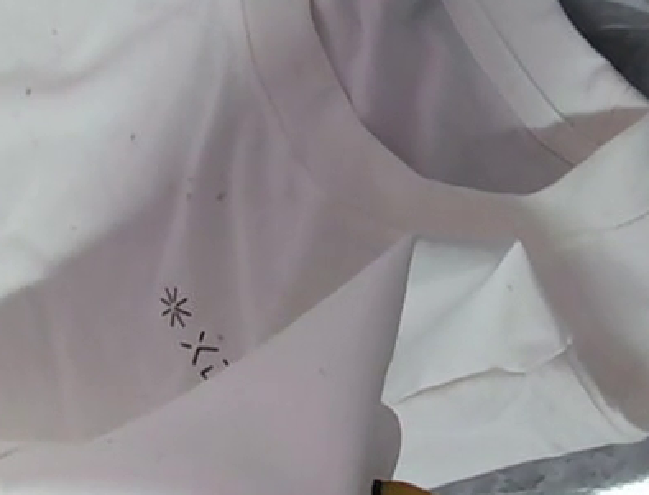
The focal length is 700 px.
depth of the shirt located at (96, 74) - 27.6 cm.
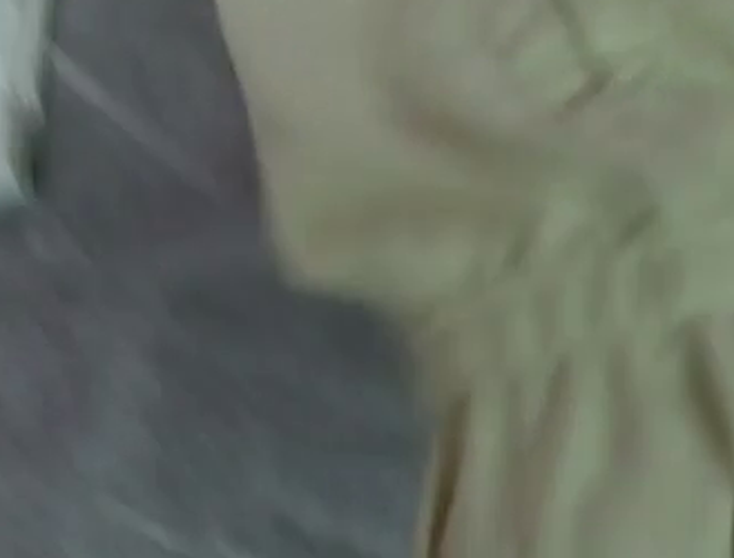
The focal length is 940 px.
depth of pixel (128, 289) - 33.2 cm.
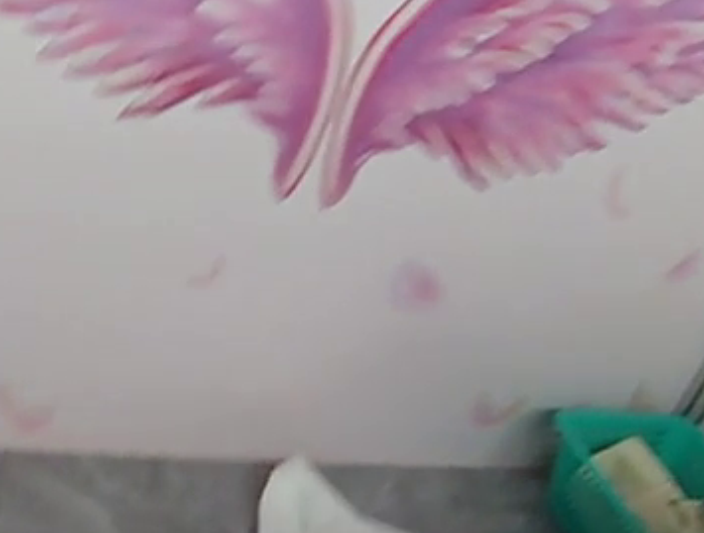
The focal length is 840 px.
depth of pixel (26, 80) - 54.4 cm.
